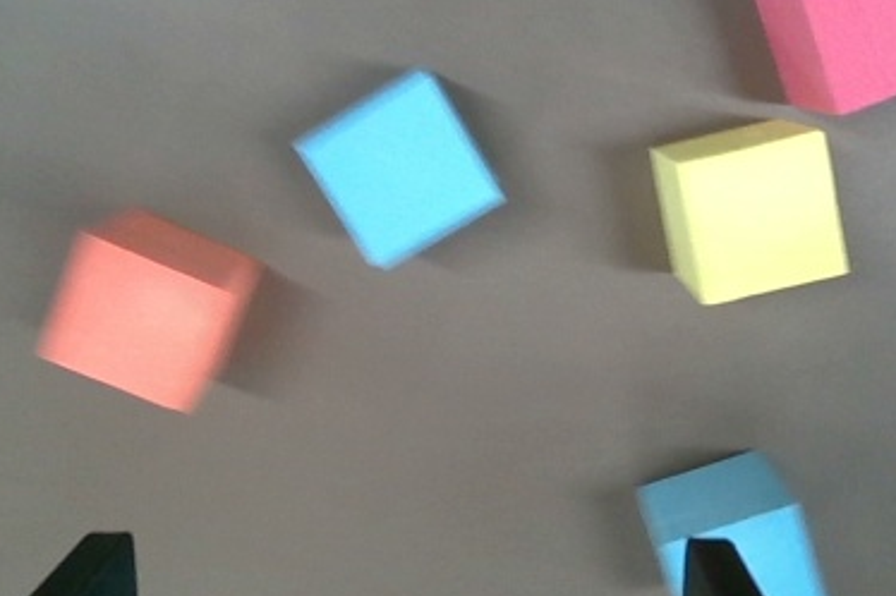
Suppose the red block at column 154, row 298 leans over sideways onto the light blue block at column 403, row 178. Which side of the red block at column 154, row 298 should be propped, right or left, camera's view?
right
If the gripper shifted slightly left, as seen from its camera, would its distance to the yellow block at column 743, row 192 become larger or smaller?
larger
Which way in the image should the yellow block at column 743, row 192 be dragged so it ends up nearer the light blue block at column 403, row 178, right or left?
left
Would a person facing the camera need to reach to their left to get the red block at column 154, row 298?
no
